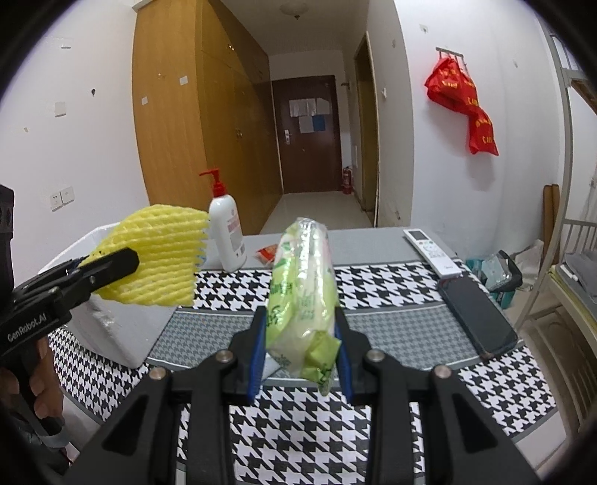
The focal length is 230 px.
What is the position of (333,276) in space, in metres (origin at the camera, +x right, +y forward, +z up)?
(0.017, 0.114, -0.011)

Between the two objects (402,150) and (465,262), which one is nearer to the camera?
(402,150)

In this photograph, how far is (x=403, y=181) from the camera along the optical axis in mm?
1347

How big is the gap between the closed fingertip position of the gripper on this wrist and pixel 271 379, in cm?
15.1

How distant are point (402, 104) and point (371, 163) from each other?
1.465m

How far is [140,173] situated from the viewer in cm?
133.9

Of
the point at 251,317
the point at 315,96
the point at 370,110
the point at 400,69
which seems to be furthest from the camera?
the point at 315,96

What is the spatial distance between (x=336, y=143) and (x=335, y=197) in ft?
3.098

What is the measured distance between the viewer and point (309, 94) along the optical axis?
3.084 meters

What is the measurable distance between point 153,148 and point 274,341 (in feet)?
5.763

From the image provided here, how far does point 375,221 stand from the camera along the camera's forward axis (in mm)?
2167

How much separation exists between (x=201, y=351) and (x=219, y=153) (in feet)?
5.154

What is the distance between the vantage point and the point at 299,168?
371.9 cm

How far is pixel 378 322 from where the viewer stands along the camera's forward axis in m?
0.290

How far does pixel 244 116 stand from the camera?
1.957 metres

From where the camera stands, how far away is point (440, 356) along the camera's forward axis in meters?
0.220

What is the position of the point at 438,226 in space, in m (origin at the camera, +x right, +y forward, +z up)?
(0.894, 1.269, 0.178)

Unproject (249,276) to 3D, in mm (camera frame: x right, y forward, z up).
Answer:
(-95, 425, -42)

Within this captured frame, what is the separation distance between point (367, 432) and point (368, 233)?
0.444 m

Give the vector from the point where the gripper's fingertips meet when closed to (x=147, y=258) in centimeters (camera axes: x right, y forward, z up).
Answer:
(-10.6, 0.5, 3.3)

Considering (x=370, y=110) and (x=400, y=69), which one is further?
(x=370, y=110)

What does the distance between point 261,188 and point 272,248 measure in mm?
2355

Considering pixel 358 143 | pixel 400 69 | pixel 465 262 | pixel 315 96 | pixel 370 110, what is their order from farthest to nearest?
pixel 315 96 → pixel 358 143 → pixel 370 110 → pixel 465 262 → pixel 400 69

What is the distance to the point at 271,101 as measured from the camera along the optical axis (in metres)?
3.087

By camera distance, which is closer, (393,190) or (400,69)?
(400,69)

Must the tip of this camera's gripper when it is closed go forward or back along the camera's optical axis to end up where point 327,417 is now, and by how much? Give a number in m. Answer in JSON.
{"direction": "forward", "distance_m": 0.054}

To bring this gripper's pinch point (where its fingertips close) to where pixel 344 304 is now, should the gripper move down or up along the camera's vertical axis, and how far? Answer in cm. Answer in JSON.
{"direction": "down", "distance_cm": 3.9}
